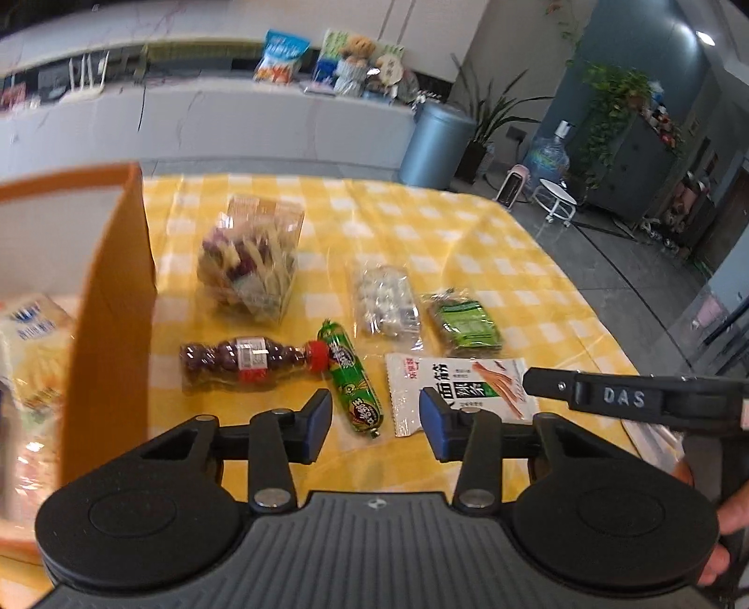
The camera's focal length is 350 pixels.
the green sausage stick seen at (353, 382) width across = 2.2 cm
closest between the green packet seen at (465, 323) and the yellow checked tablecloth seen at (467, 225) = the green packet
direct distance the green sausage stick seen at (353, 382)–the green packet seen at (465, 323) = 12.3 cm
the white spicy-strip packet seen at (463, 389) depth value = 25.6 cm
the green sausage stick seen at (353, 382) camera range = 22.4 cm
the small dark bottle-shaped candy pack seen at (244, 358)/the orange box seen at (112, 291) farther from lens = the small dark bottle-shaped candy pack
